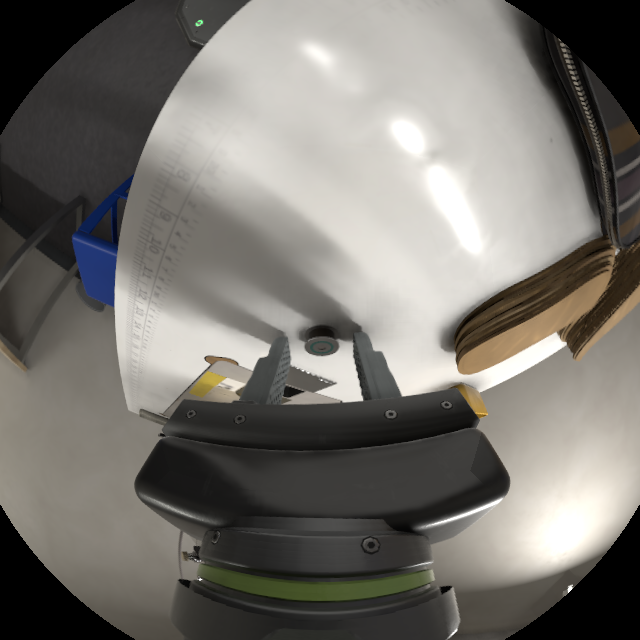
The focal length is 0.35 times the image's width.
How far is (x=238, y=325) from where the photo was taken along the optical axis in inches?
6.08

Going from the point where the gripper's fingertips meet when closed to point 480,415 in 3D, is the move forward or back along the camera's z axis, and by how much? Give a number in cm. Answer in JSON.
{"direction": "forward", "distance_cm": 12.5}

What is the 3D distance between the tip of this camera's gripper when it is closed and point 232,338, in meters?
0.071

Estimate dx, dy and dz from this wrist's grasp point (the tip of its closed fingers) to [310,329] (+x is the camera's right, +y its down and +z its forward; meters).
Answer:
(-0.008, -0.013, -0.005)

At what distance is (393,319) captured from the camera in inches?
5.97

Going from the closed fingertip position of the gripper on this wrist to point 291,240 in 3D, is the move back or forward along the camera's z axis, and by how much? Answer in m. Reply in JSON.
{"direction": "back", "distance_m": 0.060}

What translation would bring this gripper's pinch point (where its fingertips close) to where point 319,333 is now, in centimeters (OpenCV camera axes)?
(-0.1, -1.0, -0.9)

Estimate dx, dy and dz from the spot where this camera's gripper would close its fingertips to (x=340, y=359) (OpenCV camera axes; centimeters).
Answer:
(1.7, 1.5, 3.2)

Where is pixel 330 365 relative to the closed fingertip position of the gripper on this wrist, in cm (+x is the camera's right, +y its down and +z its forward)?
(0.9, 2.3, 4.1)

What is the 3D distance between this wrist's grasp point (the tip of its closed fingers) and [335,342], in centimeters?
1.4

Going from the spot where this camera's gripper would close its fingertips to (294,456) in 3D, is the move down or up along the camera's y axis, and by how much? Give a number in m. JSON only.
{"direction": "down", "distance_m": 0.018}

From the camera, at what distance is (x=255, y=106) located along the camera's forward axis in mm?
53

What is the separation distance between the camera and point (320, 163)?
74 millimetres

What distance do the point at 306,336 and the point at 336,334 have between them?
0.022 meters

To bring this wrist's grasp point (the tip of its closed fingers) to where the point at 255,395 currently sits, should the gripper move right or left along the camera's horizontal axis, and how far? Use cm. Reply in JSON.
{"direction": "left", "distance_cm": 3.1}

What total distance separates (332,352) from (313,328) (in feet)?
0.077

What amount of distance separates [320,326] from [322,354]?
24 millimetres

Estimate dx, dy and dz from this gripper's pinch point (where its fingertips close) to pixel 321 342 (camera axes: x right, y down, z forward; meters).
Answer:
(0.000, -0.004, -0.010)

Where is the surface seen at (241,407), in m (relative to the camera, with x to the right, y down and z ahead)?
(-0.028, 0.032, 0.073)

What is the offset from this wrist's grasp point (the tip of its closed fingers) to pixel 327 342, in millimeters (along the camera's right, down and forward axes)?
(4, -4, -10)
